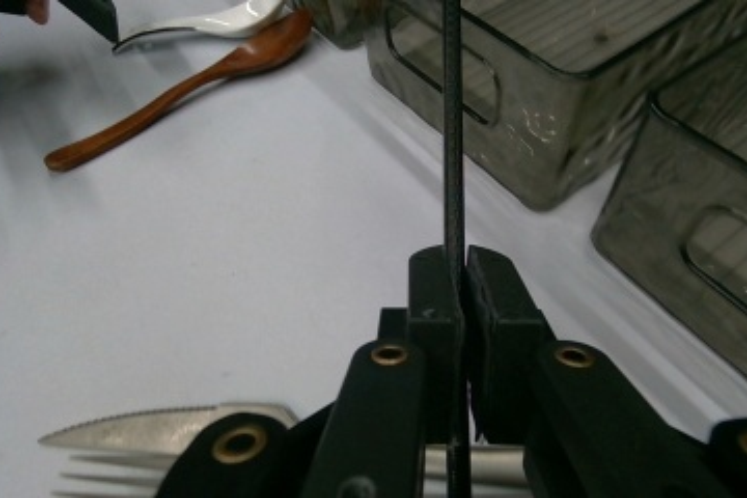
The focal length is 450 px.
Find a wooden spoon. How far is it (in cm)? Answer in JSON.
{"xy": [272, 46], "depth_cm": 28.7}
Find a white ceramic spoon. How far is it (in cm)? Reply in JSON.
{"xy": [235, 23], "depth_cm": 31.1}
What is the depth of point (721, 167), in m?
0.127
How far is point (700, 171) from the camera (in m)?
0.133
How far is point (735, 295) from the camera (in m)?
0.148
